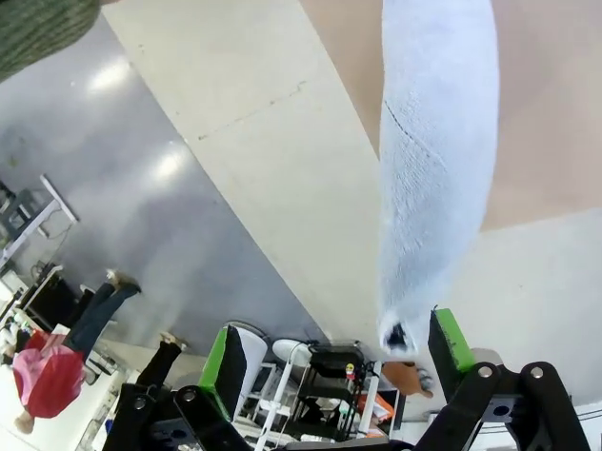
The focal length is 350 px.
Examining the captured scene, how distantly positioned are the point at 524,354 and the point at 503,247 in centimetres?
110.2

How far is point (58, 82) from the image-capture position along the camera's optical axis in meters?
1.47

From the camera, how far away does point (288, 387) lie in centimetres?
241.0

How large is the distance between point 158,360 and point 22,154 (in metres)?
2.32

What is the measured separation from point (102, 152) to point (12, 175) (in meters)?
1.51

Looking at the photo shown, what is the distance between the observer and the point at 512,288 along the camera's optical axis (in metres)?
1.48

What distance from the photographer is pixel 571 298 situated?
139.7 centimetres

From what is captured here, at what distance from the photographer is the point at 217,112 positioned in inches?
52.87

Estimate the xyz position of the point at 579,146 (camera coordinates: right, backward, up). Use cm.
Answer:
(25.8, -23.8, 7.4)

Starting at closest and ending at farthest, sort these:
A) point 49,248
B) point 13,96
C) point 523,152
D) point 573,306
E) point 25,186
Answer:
point 523,152 < point 573,306 < point 13,96 < point 25,186 < point 49,248

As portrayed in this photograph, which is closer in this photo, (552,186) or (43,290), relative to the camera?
(552,186)

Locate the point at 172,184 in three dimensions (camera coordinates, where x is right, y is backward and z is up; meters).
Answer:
(-0.674, -1.726, 0.219)

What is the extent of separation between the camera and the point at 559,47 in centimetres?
19.3

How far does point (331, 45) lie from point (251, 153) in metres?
1.21

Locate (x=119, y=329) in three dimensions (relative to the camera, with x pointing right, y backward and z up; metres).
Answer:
(-2.280, -3.792, -1.310)

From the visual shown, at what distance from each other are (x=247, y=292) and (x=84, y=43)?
176.8 cm

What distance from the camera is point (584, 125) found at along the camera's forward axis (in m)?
0.22

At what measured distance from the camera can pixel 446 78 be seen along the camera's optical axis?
0.17 m

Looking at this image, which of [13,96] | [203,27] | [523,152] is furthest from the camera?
[13,96]

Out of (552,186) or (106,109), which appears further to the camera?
(106,109)

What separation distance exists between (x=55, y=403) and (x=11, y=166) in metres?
2.00

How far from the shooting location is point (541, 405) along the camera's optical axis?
0.07 metres

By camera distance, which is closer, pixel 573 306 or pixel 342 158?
pixel 342 158
